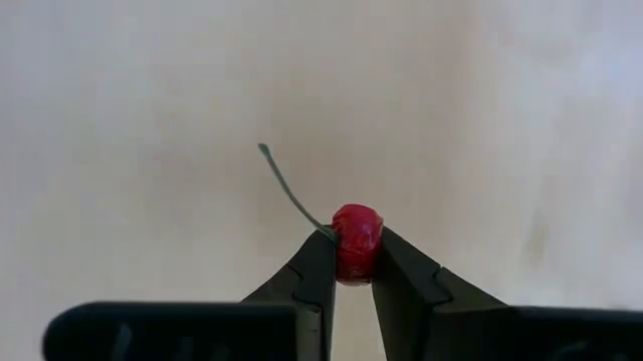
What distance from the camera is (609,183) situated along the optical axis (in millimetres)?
160

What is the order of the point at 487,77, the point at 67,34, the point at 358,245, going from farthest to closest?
the point at 487,77 → the point at 67,34 → the point at 358,245

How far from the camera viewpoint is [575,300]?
17.3 centimetres

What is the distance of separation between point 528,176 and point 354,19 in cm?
10.8

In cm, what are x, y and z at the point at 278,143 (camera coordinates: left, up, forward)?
(1.9, 1.7, 13.5)

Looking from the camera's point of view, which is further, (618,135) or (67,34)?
(618,135)

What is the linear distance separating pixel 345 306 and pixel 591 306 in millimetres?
137

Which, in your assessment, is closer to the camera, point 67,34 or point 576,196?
point 67,34

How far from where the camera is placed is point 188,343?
36 millimetres

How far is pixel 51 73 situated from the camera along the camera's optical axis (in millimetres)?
118

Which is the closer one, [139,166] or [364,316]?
[139,166]

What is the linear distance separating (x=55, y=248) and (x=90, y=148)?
0.045 meters

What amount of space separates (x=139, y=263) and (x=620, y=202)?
23.1cm

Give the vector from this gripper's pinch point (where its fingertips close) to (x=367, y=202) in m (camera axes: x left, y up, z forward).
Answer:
(-0.009, 0.011, 0.036)

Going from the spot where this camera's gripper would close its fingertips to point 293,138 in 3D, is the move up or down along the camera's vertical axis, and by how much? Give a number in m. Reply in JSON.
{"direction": "up", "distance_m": 0.038}

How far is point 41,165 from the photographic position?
0.124 meters

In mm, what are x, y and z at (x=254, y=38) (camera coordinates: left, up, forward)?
(27, 56, 125)

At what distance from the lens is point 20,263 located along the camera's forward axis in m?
0.131

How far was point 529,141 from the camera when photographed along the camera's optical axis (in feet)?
0.490

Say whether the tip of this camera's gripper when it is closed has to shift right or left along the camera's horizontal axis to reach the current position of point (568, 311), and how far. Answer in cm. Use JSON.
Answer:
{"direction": "right", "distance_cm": 1.8}

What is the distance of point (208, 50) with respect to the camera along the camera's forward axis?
0.406 ft

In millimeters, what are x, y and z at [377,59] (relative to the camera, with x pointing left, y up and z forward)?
(-22, 51, 133)

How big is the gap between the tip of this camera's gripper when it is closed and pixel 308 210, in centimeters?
3.8

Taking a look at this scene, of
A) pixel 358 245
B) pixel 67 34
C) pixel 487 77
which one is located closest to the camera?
pixel 358 245

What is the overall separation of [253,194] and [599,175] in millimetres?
167

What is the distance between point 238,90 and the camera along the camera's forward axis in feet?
0.421

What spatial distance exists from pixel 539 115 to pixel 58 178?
205 mm
